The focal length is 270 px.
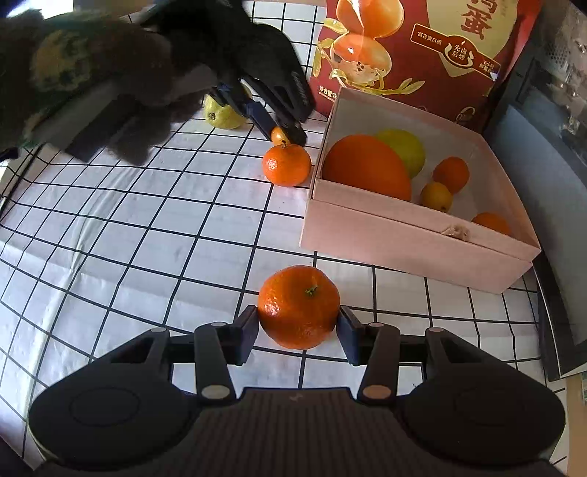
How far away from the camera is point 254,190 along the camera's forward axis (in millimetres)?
245

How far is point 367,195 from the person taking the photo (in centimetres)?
16.1

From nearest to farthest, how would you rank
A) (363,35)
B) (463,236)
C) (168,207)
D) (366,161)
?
(463,236) → (366,161) → (168,207) → (363,35)

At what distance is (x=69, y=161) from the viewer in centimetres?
25.3

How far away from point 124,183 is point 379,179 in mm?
241

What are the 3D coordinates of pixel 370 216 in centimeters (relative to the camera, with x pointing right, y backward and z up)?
(4.8, -17.2, 2.0)

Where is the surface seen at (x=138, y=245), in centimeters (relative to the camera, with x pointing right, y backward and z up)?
(-12.7, -19.3, 0.1)

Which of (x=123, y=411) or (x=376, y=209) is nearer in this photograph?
(x=123, y=411)

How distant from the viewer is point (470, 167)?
0.288m

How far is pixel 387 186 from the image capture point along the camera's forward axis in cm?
18.4

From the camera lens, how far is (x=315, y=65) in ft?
1.045

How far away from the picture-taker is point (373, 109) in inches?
11.23

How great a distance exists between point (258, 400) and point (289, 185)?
8.33 inches

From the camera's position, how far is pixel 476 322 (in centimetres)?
18.4

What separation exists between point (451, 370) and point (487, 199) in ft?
0.887

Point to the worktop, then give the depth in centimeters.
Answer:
[147, 228], 20.4 centimeters

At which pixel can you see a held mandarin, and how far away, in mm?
(298, 306), 116 mm

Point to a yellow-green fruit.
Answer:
[404,149]

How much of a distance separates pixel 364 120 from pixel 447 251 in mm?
197

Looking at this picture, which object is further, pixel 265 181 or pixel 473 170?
pixel 473 170

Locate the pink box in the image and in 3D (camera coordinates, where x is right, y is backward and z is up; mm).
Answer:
(415, 250), at (86, -186, -3)
